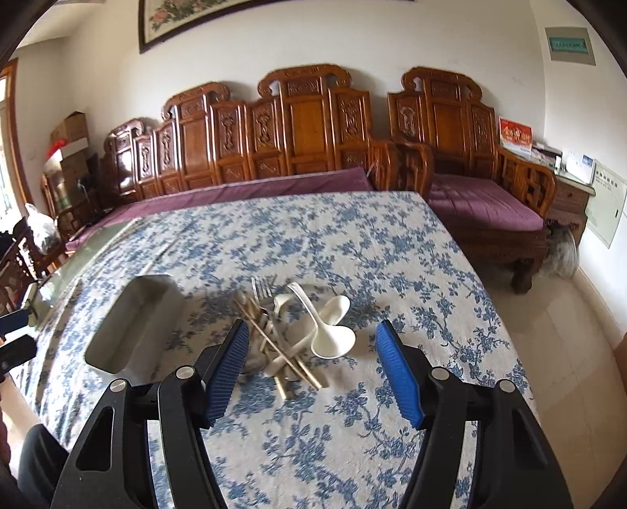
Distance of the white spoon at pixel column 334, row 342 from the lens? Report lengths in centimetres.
The range from the camera to the white spoon at pixel column 334, row 342 is 30.4 cm.
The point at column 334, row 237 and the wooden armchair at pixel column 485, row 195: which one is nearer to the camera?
Between the point at column 334, row 237 and the wooden armchair at pixel column 485, row 195, the one that comes first in depth is the point at column 334, row 237.
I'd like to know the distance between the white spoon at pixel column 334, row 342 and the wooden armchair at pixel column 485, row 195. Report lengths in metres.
As the crow flies, the white spoon at pixel column 334, row 342 to the wooden armchair at pixel column 485, row 195 is 1.037 m.
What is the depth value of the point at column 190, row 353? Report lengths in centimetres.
The point at column 190, row 353 has a depth from the camera of 30.3 cm.
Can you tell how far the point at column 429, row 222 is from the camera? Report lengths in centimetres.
Along the camera's viewing axis, the point at column 429, row 222 is 55.0 cm out.
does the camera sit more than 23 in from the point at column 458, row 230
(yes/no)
Yes.
